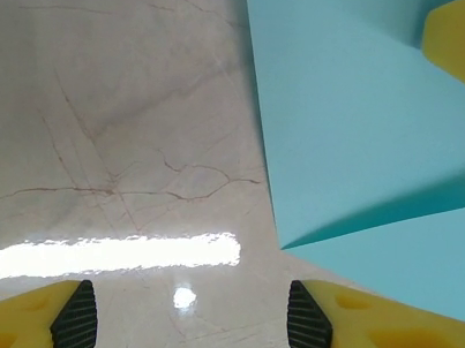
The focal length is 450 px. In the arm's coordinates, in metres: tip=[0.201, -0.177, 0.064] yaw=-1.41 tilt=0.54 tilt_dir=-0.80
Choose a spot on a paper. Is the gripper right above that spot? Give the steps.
Paper: pixel (376, 138)
Spot straight below the gripper: (116, 226)
Offset right in the image ≈ 0.100 m
Offset up in the image ≈ 0.019 m
Image right, in the arm's axes = (cos(yaw), sin(yaw)) = (cos(-1.41), sin(-1.41)) = (0.160, -0.987)
Image up, in the arm's axes = (-sin(yaw), cos(yaw)) = (0.987, 0.160)
Move = offset right · image right + offset up · image up = 0.100 · (0.160, -0.987) + 0.019 · (0.987, 0.160) = (0.035, -0.096) m
New position = tip + move = (0.201, -0.177) + (0.035, -0.096) = (0.236, -0.273) m
Length of the move = √(0.035² + (-0.096)²) = 0.102 m
Lined up (within 0.02 m)? 0.102 ≥ 0.02, so no
